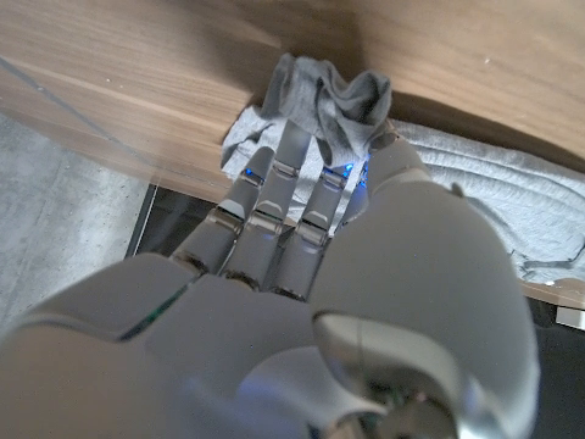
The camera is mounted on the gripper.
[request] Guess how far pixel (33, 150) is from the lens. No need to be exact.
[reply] Depth: 0.55 m.
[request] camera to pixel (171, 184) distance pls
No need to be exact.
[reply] Around 0.67 m.
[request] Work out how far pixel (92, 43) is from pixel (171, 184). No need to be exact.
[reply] Straight line: 0.50 m.
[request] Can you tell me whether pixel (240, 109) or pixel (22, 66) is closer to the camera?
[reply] Pixel (240, 109), by the look of it.
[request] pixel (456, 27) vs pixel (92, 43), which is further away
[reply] It's pixel (92, 43).
